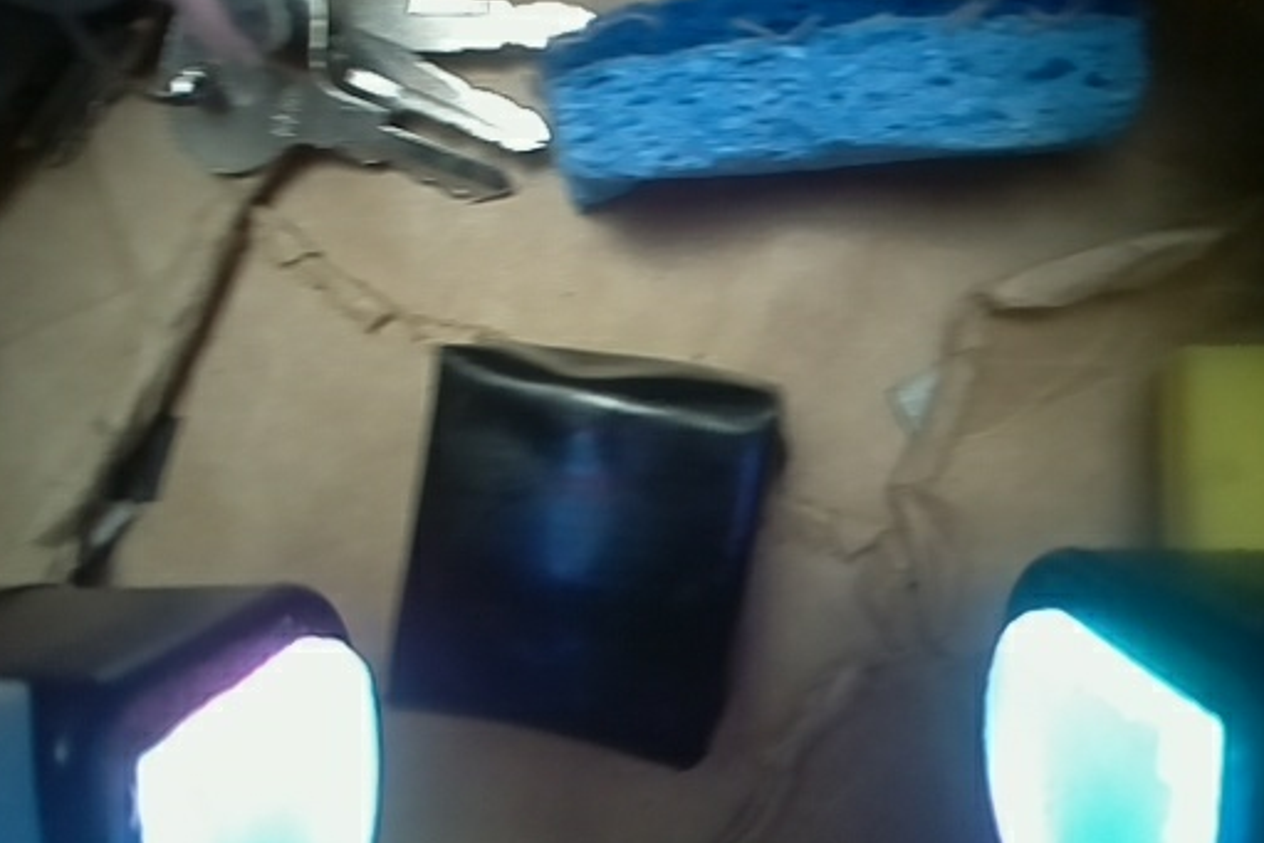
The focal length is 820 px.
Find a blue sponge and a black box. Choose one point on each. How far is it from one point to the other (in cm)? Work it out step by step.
Blue sponge: at (852, 80), depth ~ 8.8 cm
Black box: at (587, 552), depth ~ 9.2 cm
Gap in the image plane ~ 6.0 cm
Depth gap = 9.2 - 8.8 = 0.4 cm
Distance = sqrt(gap in the image plane**2 + depth gap**2) = sqrt(6.0**2 + 0.4**2) = 6.0 cm
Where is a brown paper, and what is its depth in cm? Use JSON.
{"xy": [876, 364], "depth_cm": 11.2}
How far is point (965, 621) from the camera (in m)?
0.11
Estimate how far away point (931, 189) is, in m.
0.11
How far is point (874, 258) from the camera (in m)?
0.11
